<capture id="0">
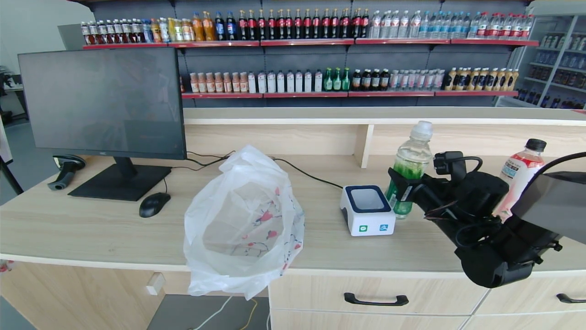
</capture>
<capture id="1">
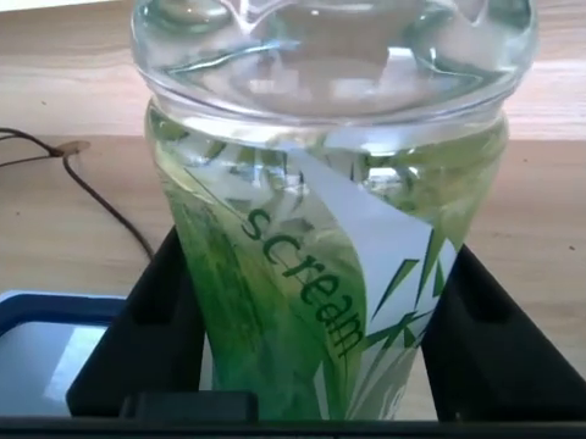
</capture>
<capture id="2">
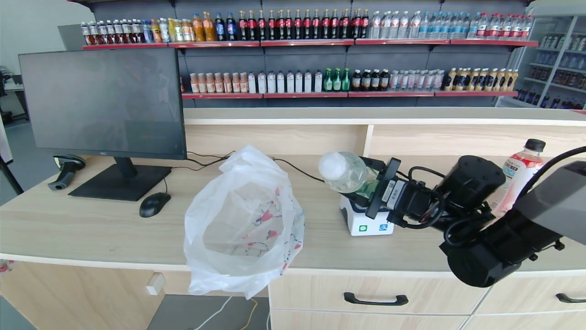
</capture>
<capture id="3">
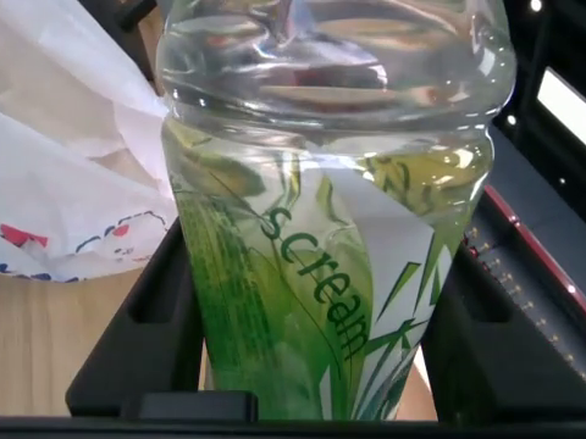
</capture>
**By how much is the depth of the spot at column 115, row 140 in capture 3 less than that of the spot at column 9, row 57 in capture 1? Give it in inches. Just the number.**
5.1

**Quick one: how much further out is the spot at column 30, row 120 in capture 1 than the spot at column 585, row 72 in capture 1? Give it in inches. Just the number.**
6.3

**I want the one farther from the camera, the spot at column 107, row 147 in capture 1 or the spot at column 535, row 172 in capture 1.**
spot at column 107, row 147 in capture 1

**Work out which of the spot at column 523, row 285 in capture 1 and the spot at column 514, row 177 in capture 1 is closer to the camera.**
spot at column 523, row 285 in capture 1

